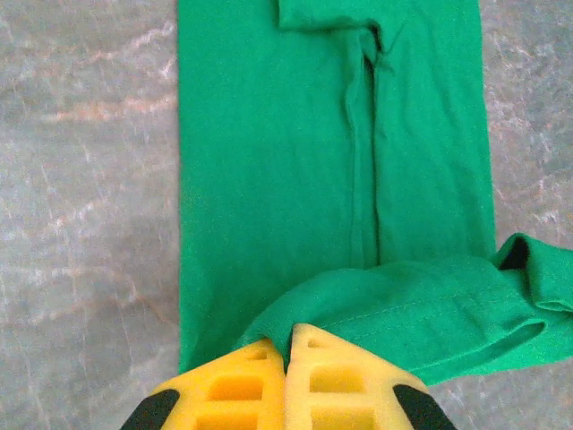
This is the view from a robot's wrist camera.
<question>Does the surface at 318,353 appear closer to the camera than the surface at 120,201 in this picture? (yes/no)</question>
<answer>yes</answer>
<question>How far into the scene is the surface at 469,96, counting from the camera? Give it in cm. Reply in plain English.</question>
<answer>28.1 cm, roughly.</answer>
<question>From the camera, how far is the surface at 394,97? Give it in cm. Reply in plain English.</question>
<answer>The surface at 394,97 sits about 25.1 cm away.</answer>
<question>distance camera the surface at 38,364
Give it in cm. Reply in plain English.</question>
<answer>Looks like 17.2 cm.</answer>
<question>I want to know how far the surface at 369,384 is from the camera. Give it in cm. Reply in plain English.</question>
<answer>Its depth is about 6.4 cm.</answer>
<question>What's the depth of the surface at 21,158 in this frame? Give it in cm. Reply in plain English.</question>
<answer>It's 17.4 cm away.</answer>
